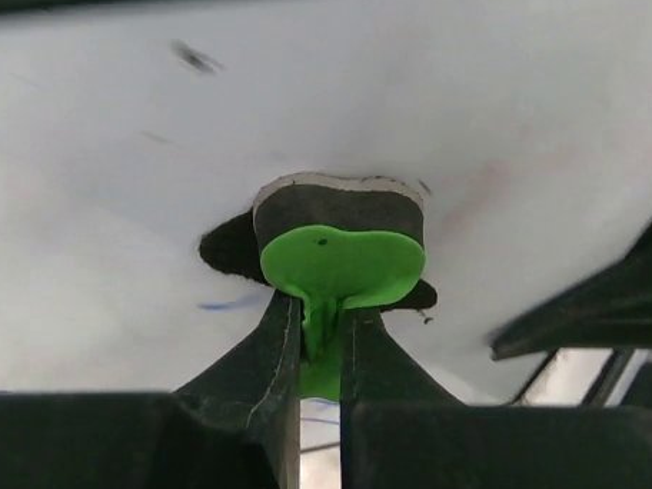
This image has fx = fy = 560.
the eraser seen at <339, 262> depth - 123 mm
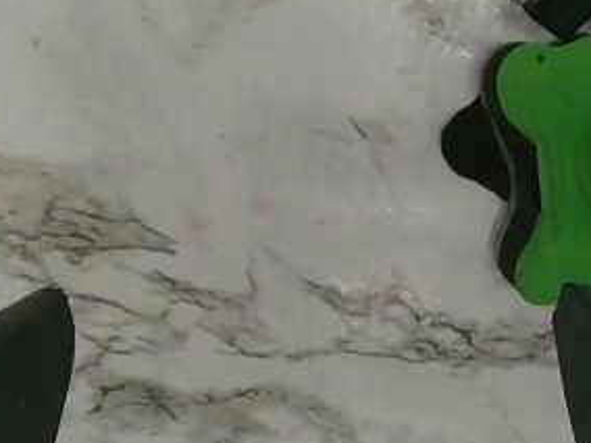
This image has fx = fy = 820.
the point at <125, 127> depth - 236 mm
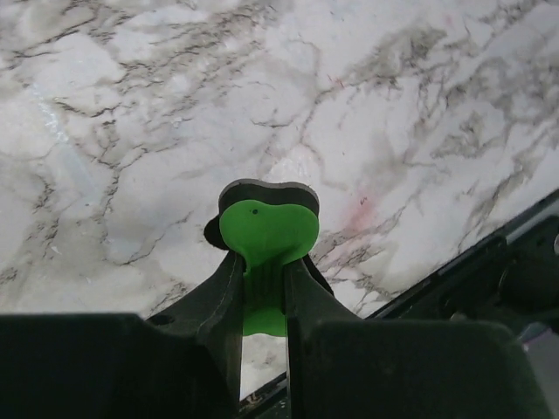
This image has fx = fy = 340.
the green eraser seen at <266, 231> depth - 119 mm
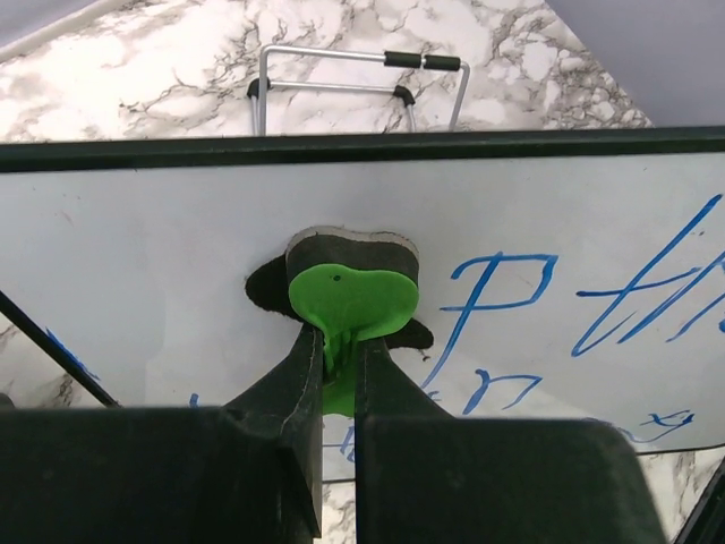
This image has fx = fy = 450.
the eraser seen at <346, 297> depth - 122 mm
